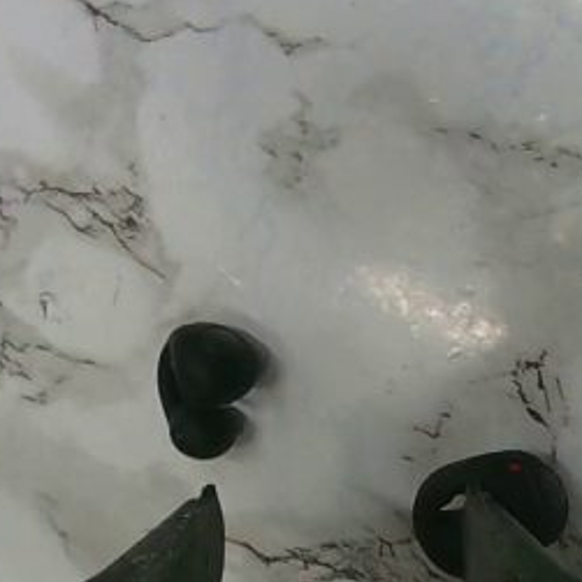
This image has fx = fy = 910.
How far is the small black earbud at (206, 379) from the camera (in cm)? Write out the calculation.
Real span ≈ 2.6 cm
Endpoints: (179, 450), (227, 327)
Span in pixels = √((227 − 179)² + (450 − 327)²) = 132 px
Depth = focal length × real span / span in pixels = 910 × 2.6 / 132 = 17.9 cm
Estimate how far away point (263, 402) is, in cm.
18.0
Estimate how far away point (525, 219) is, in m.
0.15
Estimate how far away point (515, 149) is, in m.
0.15
